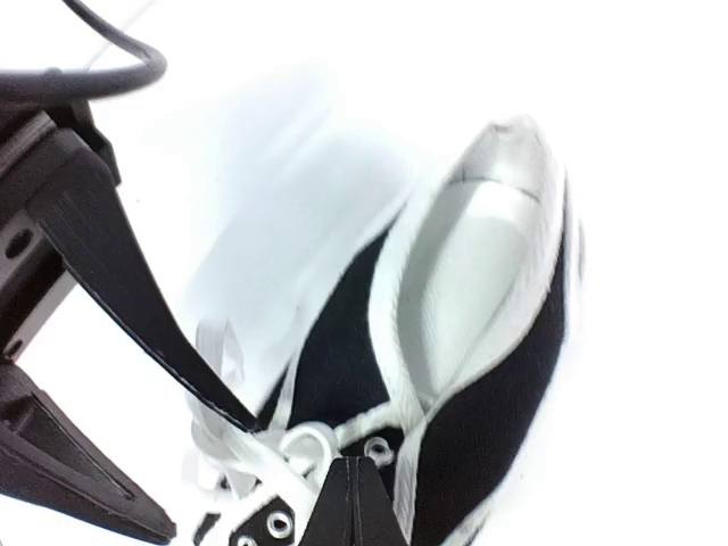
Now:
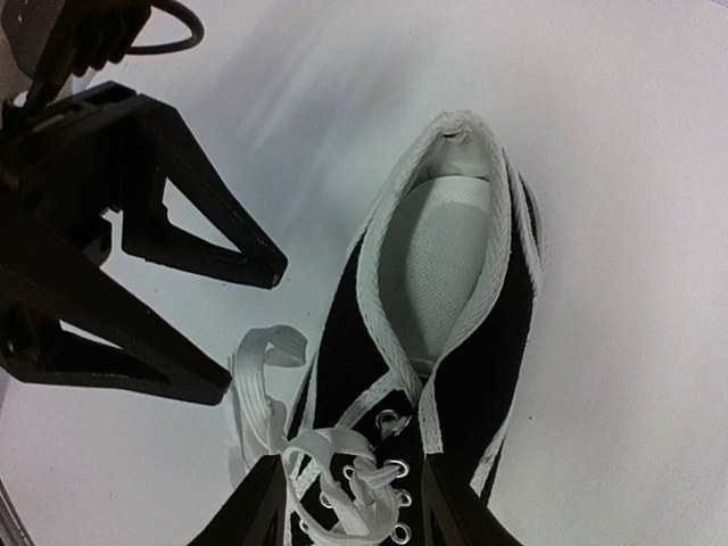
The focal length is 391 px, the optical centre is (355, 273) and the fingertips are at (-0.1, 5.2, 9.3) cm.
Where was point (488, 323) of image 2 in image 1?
[504, 366]
